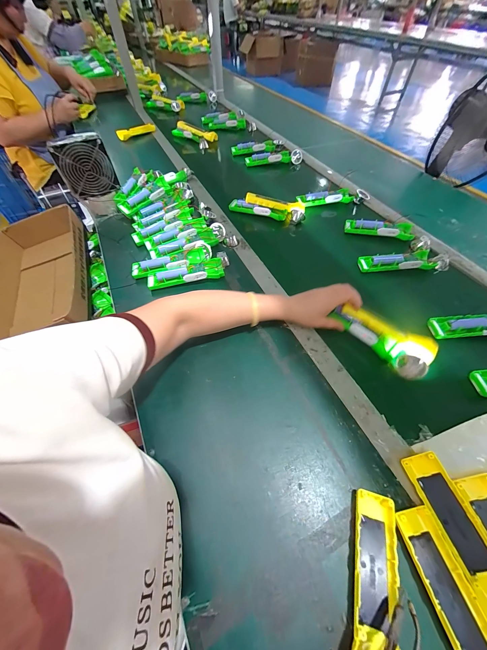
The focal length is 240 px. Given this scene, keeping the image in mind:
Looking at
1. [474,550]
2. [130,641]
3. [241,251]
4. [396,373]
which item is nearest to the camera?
[130,641]

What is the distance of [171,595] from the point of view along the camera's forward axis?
213 mm

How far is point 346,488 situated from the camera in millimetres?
323

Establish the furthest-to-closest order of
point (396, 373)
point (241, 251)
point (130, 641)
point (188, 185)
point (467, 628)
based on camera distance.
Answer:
point (188, 185)
point (241, 251)
point (396, 373)
point (467, 628)
point (130, 641)

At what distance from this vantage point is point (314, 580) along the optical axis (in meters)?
0.274

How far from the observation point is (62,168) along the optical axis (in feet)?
1.979

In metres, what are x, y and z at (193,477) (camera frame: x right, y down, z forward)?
(-0.069, 0.213, 0.336)

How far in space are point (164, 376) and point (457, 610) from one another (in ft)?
1.466

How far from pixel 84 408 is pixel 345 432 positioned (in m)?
0.341

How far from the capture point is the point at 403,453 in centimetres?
34.6

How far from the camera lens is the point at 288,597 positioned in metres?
0.268

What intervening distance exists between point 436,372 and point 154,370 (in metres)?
0.496

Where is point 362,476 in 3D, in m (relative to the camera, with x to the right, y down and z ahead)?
(0.164, 0.207, 0.331)

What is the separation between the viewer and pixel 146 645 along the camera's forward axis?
0.599 feet

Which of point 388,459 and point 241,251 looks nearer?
point 388,459

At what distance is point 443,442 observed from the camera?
0.331m

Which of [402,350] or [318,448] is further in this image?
[402,350]

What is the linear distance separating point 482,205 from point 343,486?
1104mm

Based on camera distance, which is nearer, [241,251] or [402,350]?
[402,350]

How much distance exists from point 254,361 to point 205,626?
0.312m

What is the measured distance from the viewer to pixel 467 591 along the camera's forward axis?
25.7 centimetres

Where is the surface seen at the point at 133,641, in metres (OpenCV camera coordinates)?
(-0.080, 0.232, 0.177)

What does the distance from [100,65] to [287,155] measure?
4.628ft
